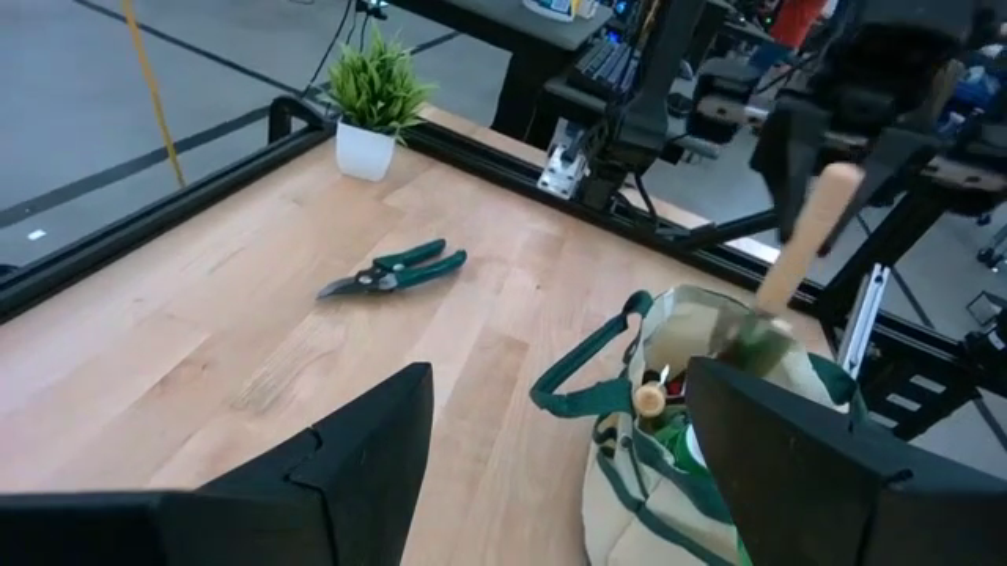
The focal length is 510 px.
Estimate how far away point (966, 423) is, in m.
2.306
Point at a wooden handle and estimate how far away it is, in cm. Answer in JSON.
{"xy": [841, 178], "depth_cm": 24.9}
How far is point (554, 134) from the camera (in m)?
1.061
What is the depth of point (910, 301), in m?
3.123
